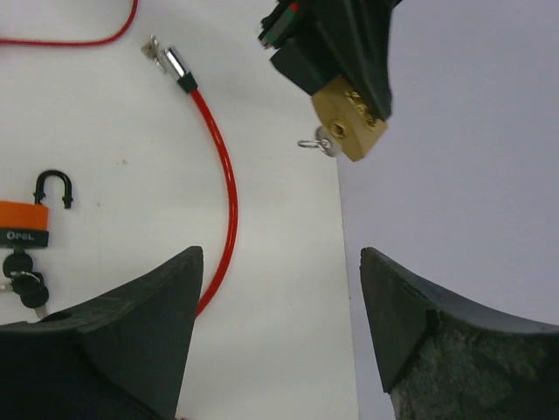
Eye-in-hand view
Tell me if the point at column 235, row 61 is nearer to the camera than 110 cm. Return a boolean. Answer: true
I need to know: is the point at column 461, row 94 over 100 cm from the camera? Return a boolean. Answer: false
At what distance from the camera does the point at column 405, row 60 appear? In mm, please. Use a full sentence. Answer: From the viewpoint of this photo, the point at column 405, row 60 is 618 mm away.
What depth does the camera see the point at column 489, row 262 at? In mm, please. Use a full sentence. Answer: From the lens, the point at column 489, row 262 is about 503 mm away.
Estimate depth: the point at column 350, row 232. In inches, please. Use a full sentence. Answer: The point at column 350, row 232 sits 27.0 in from the camera.
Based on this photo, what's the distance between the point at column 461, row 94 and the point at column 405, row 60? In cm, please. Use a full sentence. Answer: The distance separating the point at column 461, row 94 and the point at column 405, row 60 is roughly 12.9 cm.
